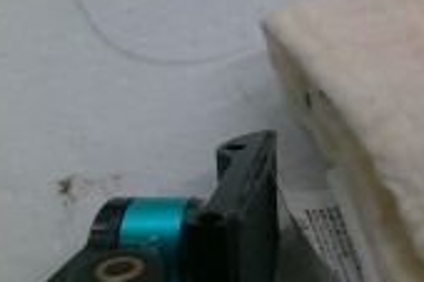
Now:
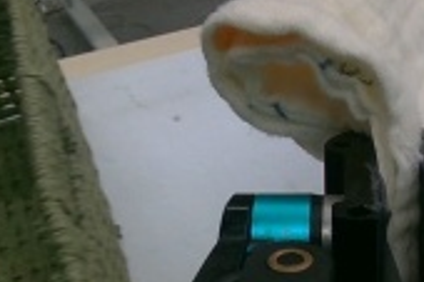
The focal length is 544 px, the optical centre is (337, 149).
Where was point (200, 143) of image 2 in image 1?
out of view
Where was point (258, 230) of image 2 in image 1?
on the gripper
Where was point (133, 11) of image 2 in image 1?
out of view
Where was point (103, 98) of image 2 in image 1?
out of view
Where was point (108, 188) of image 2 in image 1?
out of view
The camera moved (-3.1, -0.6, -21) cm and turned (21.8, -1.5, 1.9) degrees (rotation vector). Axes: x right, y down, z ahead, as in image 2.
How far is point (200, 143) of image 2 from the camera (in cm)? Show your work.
Same point in image 1: out of view, so can't triangulate
Estimated depth ~ 38.3 cm
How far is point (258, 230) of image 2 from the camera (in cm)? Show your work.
Same point in image 1: it moves with the camera, so can't triangulate
Estimated depth ~ 8.2 cm
